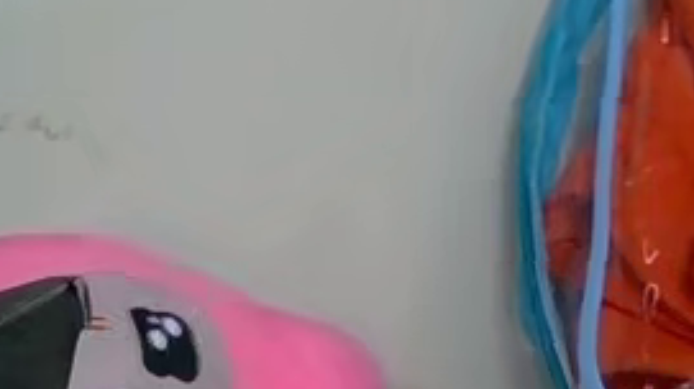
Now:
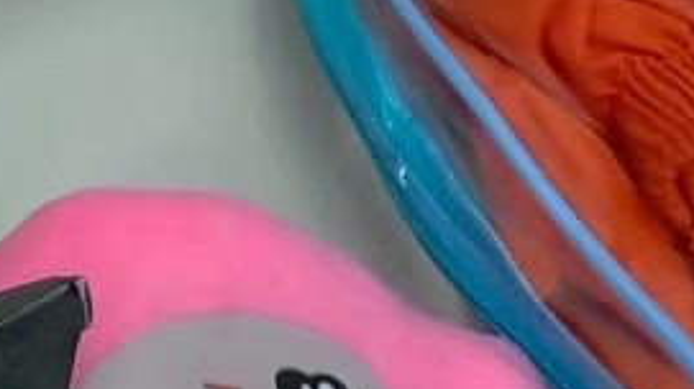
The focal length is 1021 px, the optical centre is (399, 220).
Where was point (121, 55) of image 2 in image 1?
[273, 218]
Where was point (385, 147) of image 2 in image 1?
moved
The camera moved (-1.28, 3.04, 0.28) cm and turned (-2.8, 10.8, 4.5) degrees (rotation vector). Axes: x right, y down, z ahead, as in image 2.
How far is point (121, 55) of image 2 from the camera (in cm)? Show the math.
Same point in image 1: (273, 218)
Lens distortion: small
With the camera's turn undone = (273, 218) rotated by (2.8, -10.8, -4.5) degrees = (69, 185)
Shift in y = 185 - 55 = 130 px
Pixels from centre = 185 - 220 = -35 px
Depth = (focal length · move down - pixels from centre · move ahead) / shift = (1021 · 3.04 - (-35) · 0.28) / 130 = (3103.84 - (-9.8)) / 130 = 3113.64 / 130 = 24.0 cm
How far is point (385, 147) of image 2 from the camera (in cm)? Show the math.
Same point in image 1: it moved, so can't triangulate
Depth by eye ≈ 18.5 cm
